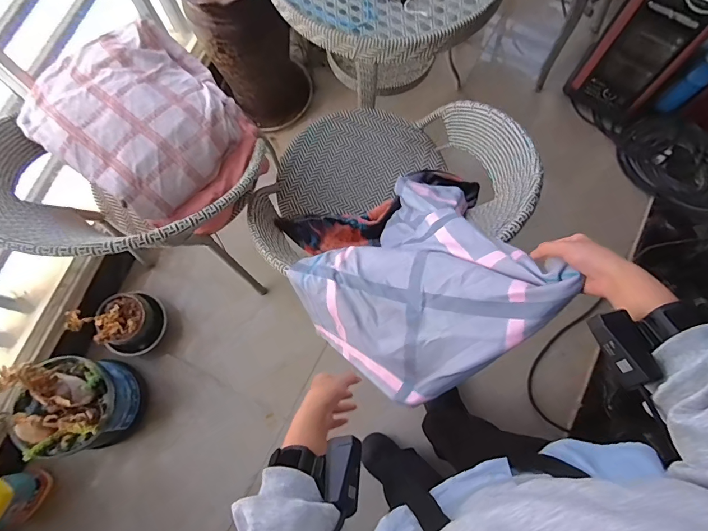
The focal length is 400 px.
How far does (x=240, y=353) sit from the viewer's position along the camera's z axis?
1.26 metres

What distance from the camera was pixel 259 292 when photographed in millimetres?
1289

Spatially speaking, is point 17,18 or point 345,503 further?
point 17,18

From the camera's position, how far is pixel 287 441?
1.379ft

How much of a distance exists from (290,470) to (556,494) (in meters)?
0.23

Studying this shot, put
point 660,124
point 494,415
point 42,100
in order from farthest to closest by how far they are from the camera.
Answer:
point 660,124
point 494,415
point 42,100

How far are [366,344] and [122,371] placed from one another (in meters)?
0.87

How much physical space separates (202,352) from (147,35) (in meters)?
0.84

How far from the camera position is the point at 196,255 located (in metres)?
1.46

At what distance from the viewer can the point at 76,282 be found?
1.17 meters

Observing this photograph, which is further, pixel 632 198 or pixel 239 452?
pixel 632 198

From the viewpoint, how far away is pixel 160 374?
130.1 cm

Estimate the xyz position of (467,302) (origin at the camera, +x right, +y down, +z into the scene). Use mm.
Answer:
(150, 49, 528)

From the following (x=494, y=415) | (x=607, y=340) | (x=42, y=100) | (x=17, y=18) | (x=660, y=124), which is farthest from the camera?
(x=660, y=124)

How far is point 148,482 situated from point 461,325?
51.50 inches

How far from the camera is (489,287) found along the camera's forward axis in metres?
0.52

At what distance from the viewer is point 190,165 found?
32.67 inches

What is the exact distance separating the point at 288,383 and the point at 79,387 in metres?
0.55

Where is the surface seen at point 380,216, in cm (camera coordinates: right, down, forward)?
(6.1, -10.7, 90.0)

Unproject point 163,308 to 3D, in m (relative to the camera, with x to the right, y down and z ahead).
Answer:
(-0.603, 0.139, 1.296)

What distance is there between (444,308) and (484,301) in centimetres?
6.3

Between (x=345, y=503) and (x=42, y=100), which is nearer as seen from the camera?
(x=345, y=503)

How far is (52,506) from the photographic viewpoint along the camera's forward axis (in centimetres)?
124.2
